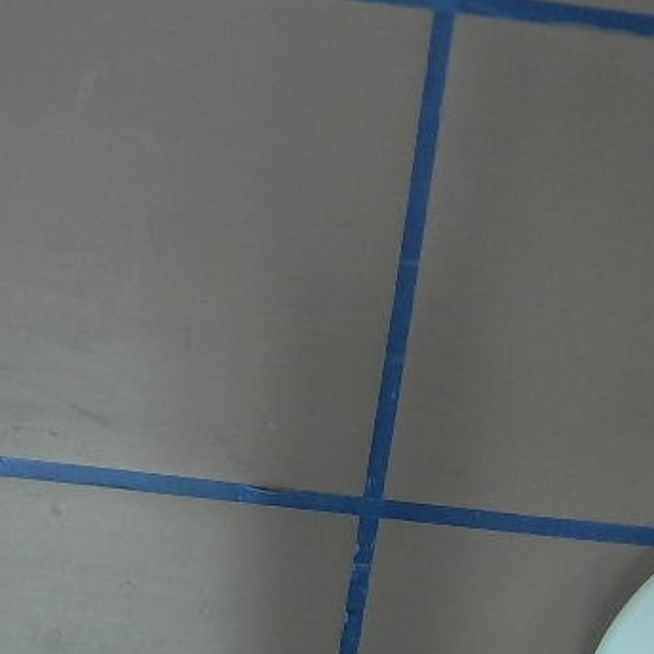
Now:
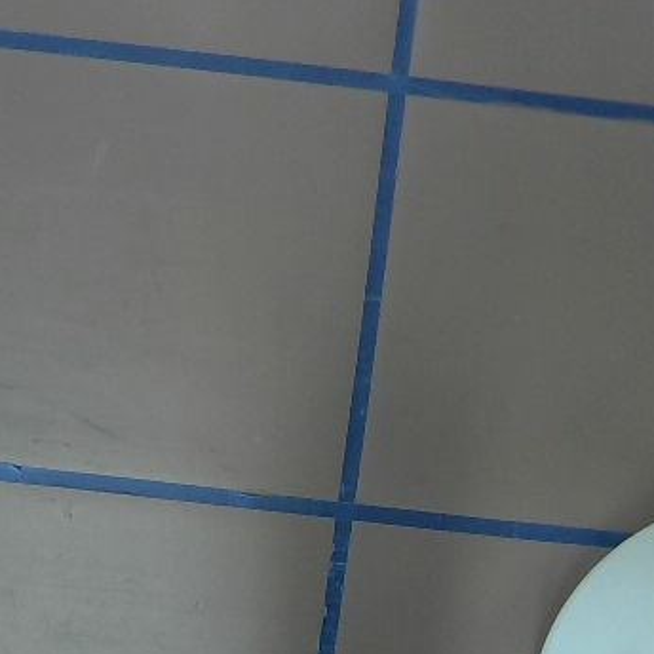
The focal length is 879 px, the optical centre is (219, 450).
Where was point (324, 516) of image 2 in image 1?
[346, 512]
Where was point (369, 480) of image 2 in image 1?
[400, 472]
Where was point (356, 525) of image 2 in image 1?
[383, 523]
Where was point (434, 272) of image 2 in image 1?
[482, 232]
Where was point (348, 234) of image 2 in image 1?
[382, 186]
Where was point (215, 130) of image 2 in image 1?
[224, 57]
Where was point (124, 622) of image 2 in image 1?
[121, 629]
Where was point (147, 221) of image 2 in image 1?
[142, 170]
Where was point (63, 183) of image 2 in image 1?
[42, 123]
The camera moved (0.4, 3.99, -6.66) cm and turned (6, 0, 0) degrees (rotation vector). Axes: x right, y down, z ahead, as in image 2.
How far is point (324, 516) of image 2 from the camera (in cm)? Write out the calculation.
In image 1: (346, 512)
Lens distortion: small
With the camera's turn undone = (346, 512) rotated by (-6, 0, 0) degrees = (348, 606)
Parallax in y = 606 - 516 = 90 px
Pixels from centre = 606 - 450 = 156 px
Depth = (focal length × move down - pixels from centre × move ahead) / parallax = (879 × 3.99 - 156 × (-6.66)) / 90 = (3507.21 - (-1038.96)) / 90 = 4546.17 / 90 = 50.5 cm
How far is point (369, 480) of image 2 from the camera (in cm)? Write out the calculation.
In image 1: (400, 472)
Lens distortion: small
With the camera's turn undone = (400, 472) rotated by (-6, 0, 0) degrees = (401, 565)
Parallax in y = 565 - 480 = 85 px
Pixels from centre = 565 - 450 = 115 px
Depth = (focal length × move down - pixels from centre × move ahead) / parallax = (879 × 3.99 - 115 × (-6.66)) / 85 = (3507.21 - (-765.9)) / 85 = 4273.11 / 85 = 50.3 cm
